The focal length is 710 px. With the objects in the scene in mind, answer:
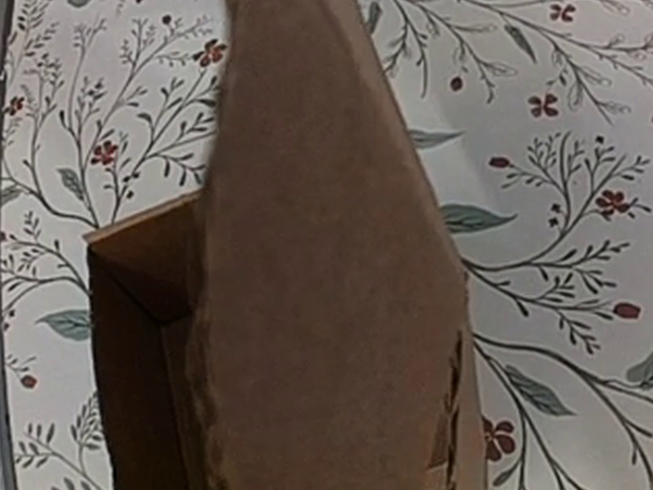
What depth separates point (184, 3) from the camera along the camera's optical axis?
39.7 cm

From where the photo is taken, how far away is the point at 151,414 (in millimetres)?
238

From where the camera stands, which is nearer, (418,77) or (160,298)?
(160,298)

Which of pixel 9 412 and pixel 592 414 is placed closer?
pixel 592 414

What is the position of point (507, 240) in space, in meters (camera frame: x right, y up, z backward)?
(0.069, 0.001, -0.264)

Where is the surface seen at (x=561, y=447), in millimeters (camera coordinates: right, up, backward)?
(76, -69, -220)

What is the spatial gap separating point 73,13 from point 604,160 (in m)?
0.342

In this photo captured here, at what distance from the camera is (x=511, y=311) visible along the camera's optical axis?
249 mm

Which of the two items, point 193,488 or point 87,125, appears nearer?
point 193,488

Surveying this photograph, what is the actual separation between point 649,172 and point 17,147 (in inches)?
12.76

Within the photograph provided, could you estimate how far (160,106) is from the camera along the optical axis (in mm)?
355

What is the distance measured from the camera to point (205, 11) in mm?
388

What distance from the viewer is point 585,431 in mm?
220

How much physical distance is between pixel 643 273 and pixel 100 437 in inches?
8.65

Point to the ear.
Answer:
(317, 319)

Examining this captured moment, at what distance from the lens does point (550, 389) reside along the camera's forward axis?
231 mm

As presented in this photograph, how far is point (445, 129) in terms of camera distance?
0.300 meters

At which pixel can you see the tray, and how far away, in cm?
(153, 381), 24.8 cm

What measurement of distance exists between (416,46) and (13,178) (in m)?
0.225
